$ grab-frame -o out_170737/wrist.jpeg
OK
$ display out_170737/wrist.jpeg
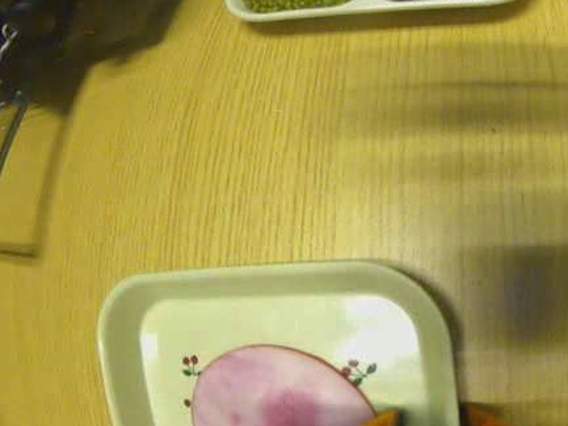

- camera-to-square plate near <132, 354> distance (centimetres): 18.7
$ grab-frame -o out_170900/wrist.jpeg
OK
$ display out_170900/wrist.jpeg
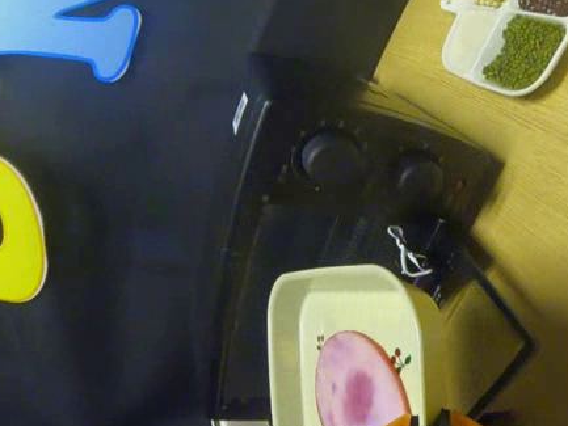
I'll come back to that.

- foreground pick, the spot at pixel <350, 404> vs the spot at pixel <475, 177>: spot at pixel <350, 404>
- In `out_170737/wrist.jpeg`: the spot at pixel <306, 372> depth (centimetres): 15.1
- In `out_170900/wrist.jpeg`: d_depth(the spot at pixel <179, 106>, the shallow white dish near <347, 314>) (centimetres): 34.0
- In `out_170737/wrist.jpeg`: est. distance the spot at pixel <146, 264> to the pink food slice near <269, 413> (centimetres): 9.9
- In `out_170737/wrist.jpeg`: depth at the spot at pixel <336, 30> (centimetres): 18.6
